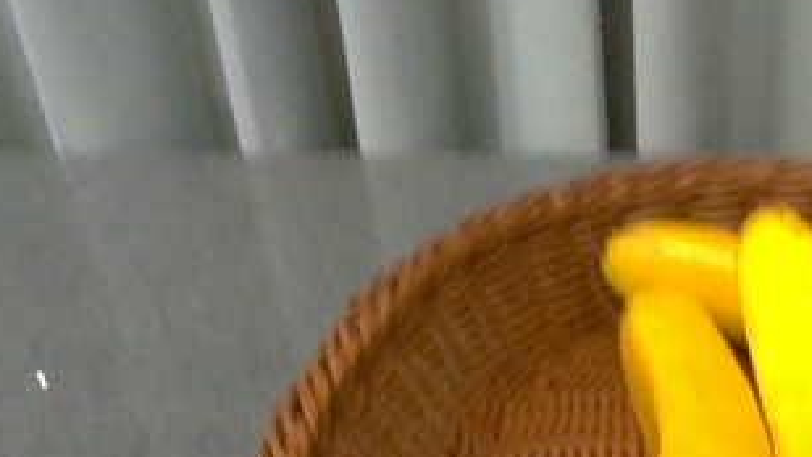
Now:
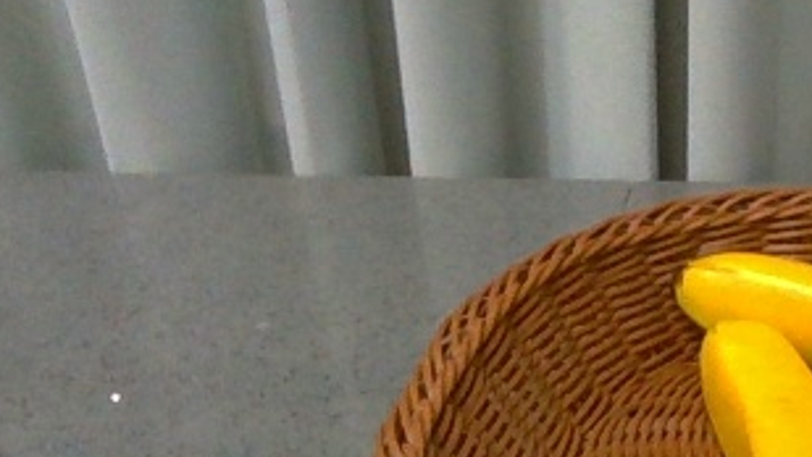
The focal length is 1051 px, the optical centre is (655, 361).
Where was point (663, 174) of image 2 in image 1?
[613, 144]
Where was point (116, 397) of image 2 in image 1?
[42, 378]
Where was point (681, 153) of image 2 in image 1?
[631, 123]
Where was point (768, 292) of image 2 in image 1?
[688, 261]
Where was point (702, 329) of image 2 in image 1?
[623, 298]
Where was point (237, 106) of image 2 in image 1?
[183, 85]
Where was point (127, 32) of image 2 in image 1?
[66, 11]
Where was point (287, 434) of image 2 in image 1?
[209, 412]
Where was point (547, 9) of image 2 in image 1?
out of view
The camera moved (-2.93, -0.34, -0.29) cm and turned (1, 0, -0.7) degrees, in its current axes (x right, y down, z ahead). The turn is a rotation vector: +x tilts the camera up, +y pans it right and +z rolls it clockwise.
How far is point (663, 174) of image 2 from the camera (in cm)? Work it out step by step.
In image 1: (613, 144)
Lens distortion: small
Corrected for the turn = (613, 144) rotated by (-1, 0, 0.7) degrees = (616, 163)
Parallax in x = 616 − 663 = -47 px
Pixels from centre = 616 − 655 = -39 px
Depth = (focal length × move right − pixels from centre × move ahead) / parallax = (1051 × (-2.93) − (-39) × (-0.29)) / (-47) = (-3079.43 − 11.31) / (-47) = -3090.74 / (-47) = 65.8 cm
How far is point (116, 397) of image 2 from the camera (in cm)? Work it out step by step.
In image 1: (42, 378)
Lens distortion: small
Corrected for the turn = (42, 378) rotated by (-1, 0, 0.7) degrees = (41, 389)
Parallax in x = 41 − 116 = -75 px
Pixels from centre = 41 − 655 = -614 px
Depth = (focal length × move right − pixels from centre × move ahead) / parallax = (1051 × (-2.93) − (-614) × (-0.29)) / (-75) = (-3079.43 − 178.06) / (-75) = -3257.49 / (-75) = 43.4 cm
